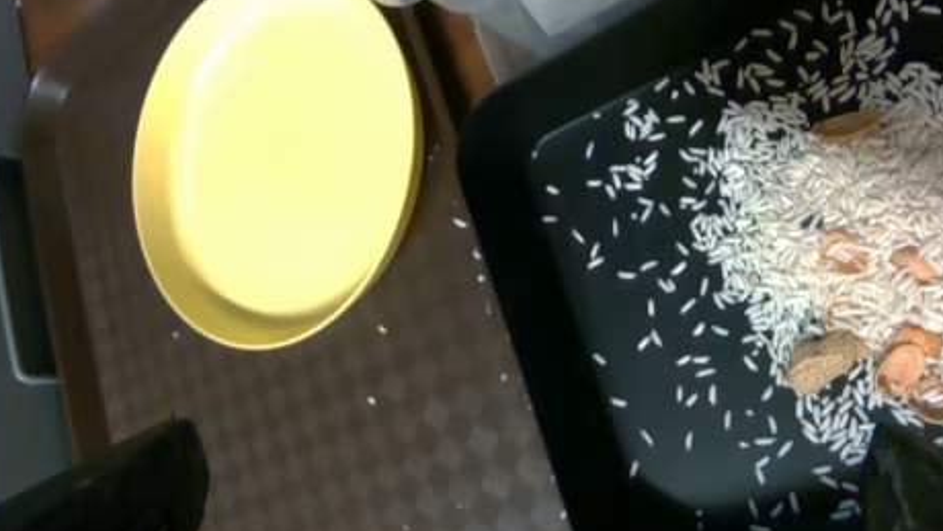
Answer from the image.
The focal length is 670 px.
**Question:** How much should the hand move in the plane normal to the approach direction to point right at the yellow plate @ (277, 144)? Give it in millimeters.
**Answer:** 125mm to the left; 26mm down.

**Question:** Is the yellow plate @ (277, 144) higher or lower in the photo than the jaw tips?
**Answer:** Higher.

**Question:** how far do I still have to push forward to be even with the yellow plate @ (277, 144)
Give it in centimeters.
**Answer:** 24.8cm.

